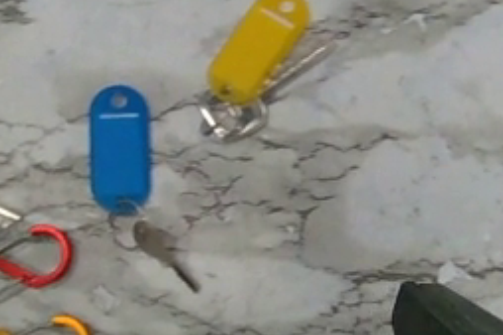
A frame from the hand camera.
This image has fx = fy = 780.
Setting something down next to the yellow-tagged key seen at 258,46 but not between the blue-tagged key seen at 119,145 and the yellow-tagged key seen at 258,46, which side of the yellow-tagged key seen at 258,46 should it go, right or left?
right
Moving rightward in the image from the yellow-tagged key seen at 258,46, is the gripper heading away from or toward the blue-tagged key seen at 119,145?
away from
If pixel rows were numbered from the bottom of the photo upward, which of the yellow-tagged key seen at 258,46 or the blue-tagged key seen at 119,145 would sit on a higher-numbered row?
the yellow-tagged key
